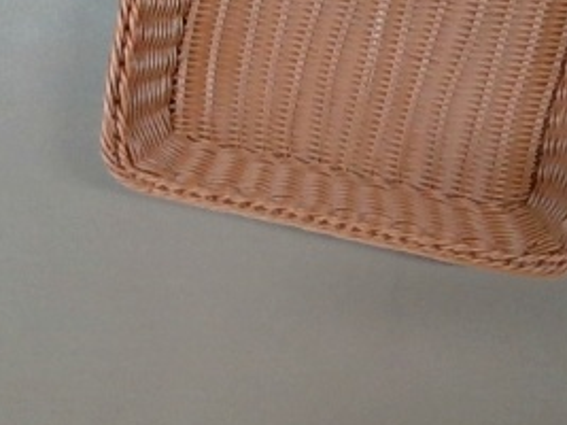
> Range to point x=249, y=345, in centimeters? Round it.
The depth is 64 centimeters.
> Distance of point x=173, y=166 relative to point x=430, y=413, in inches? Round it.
Somewhere around 11 inches.
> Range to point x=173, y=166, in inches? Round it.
Looks like 23 inches.
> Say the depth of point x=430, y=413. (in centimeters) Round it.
65 centimeters.
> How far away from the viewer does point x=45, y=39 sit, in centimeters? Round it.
It's 60 centimeters away.
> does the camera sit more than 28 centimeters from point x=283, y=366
yes
